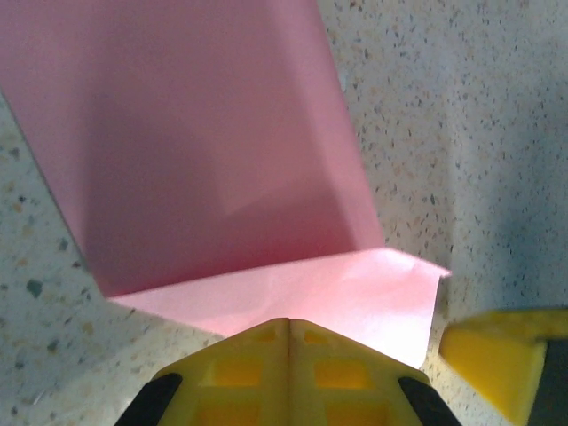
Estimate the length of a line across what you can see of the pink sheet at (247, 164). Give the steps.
Actual size: about 10.1 cm
Opposite edges: (79, 246), (348, 115)
Size in pixels = sqrt((348 - 79)^2 + (246 - 115)^2) = 299 px
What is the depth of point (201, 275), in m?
0.11
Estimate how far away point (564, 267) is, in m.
0.24
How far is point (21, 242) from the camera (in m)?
0.08
